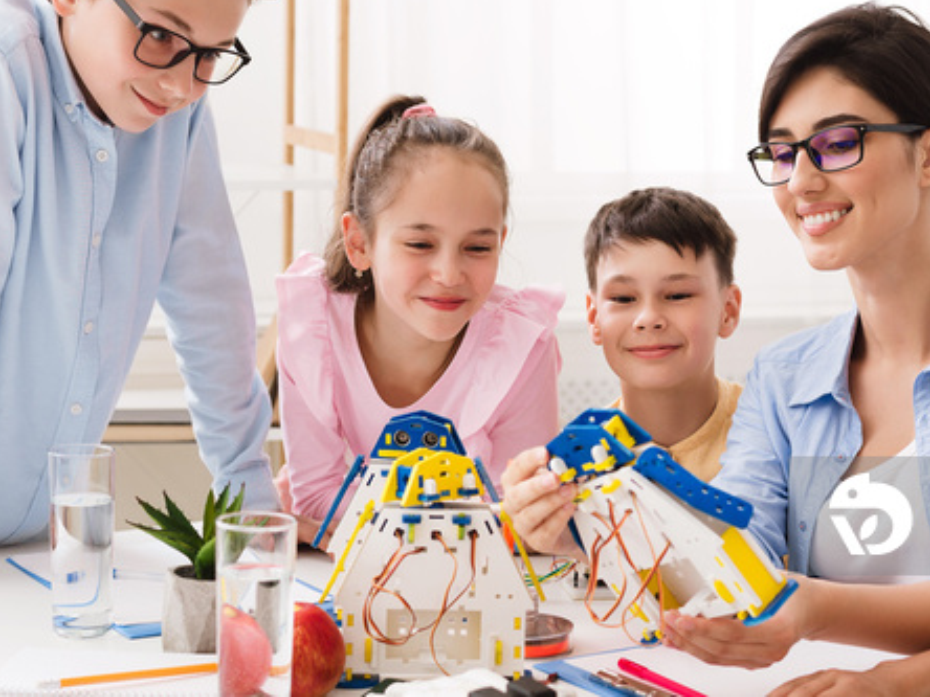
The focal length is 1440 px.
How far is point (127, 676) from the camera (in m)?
1.333
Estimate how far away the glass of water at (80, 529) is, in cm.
148.0
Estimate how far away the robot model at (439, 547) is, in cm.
136.1
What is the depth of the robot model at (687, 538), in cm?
131.2
